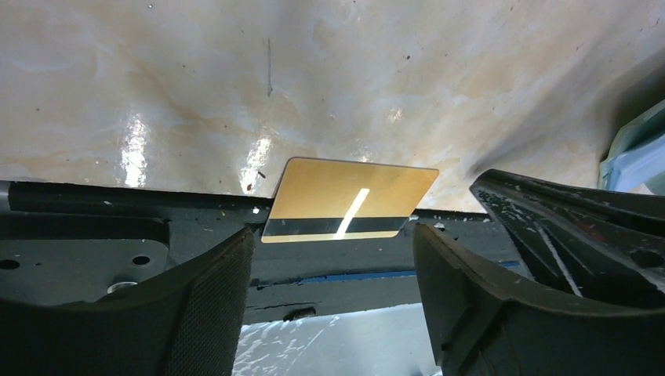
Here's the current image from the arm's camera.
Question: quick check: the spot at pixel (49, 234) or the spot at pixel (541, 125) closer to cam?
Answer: spot at pixel (49, 234)

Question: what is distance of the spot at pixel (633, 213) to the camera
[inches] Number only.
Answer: 5.5

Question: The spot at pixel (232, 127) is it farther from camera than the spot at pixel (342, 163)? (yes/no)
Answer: no

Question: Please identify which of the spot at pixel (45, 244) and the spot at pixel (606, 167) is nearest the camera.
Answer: spot at pixel (45, 244)

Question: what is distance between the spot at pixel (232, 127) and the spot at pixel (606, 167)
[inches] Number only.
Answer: 9.9

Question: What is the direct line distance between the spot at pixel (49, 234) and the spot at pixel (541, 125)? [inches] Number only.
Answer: 8.9

